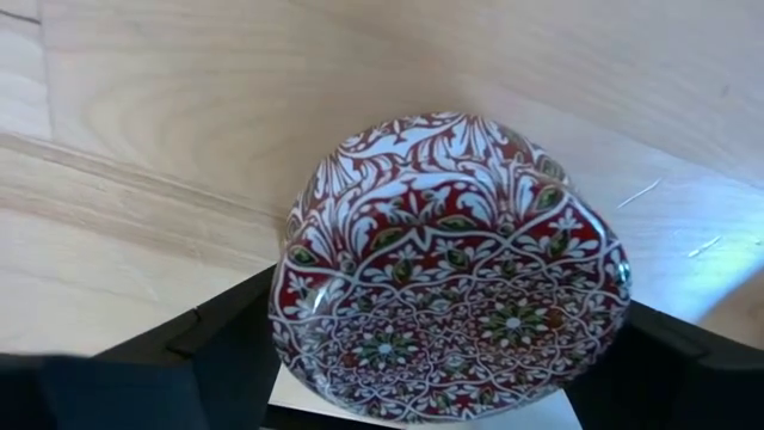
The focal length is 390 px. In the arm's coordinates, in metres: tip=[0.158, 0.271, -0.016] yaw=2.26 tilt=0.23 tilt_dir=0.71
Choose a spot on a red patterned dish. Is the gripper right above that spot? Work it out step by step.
Red patterned dish: at (448, 269)
Going straight down, the gripper lands at: (417, 278)
Gap right in the image ≈ 0.001 m
Gap up in the image ≈ 0.033 m
Image right, in the arm's axes = (cos(yaw), sin(yaw)) = (cos(2.26), sin(2.26)) = (-0.636, 0.772)
Image up, in the arm's axes = (-sin(yaw), cos(yaw)) = (-0.772, -0.636)
Move = gap right × image right + gap up × image up = 0.001 × (-0.636, 0.772) + 0.033 × (-0.772, -0.636) = (-0.026, -0.020) m
Target = tip + move = (0.158, 0.271) + (-0.026, -0.020) = (0.132, 0.251) m
Length of the move = √((-0.026)² + (-0.020)²) = 0.033 m
Lined up (within 0.02 m)? 0.033 ≥ 0.02, so no
